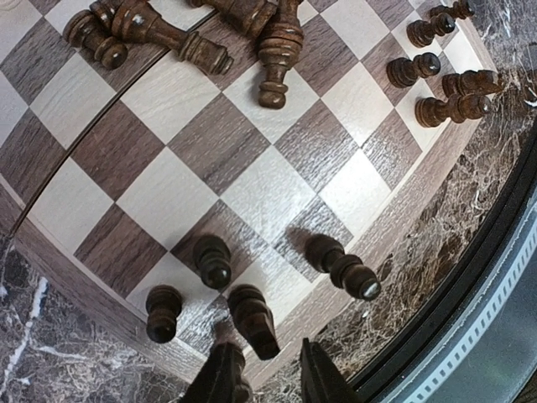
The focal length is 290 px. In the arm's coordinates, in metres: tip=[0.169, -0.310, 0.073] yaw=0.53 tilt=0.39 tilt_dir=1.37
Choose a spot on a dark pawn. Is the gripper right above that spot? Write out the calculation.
Dark pawn: pixel (351, 276)
Spot straight below the gripper: (268, 355)
Offset right in the picture ≈ 0.031 m
Offset up in the picture ≈ 0.027 m
Picture right, in the arm's axes = (cos(yaw), sin(yaw)) = (cos(0.53), sin(0.53)) = (0.863, 0.506)
Picture up, in the arm's axes = (-sin(yaw), cos(yaw)) = (-0.506, 0.863)
Move = offset right * picture right + offset up * picture up = 0.031 * (0.863, 0.506) + 0.027 * (-0.506, 0.863) = (0.013, 0.039) m
New position = tip + move = (0.169, -0.310) + (0.013, 0.039) = (0.182, -0.271) m
Length of the move = sqrt(0.013^2 + 0.039^2) = 0.041 m
Lined up (within 0.02 m)? 0.041 >= 0.02, so no
